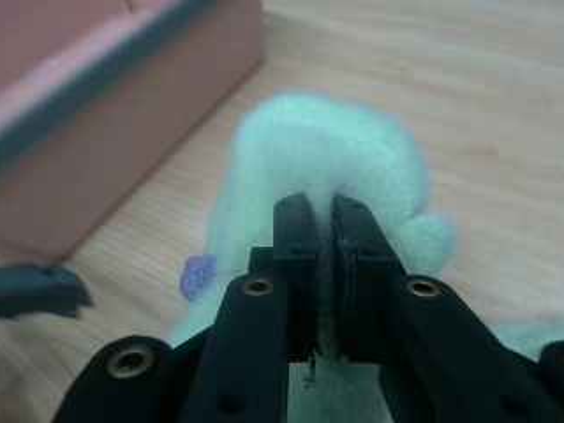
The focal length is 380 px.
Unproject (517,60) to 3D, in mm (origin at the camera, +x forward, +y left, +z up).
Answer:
(293, -181, 116)

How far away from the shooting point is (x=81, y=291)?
0.432 feet

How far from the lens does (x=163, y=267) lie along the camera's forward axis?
0.700 ft

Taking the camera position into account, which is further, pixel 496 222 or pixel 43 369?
pixel 496 222

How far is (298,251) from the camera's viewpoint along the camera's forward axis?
0.077 m

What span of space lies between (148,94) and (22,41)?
0.182 meters

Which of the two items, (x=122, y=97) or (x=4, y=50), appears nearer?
(x=122, y=97)

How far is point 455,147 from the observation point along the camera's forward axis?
0.247m

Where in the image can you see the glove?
(321, 166)

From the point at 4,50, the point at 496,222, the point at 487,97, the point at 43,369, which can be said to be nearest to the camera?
the point at 43,369

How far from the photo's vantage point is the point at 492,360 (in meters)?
0.053

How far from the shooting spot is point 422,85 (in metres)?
0.284

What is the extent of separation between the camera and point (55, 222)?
0.661ft

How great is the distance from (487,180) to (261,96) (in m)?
0.167

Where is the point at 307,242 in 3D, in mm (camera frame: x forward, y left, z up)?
(78, -5, -6)

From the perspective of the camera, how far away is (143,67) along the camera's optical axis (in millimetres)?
205

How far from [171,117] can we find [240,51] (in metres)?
0.077

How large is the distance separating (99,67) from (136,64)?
0.86 inches
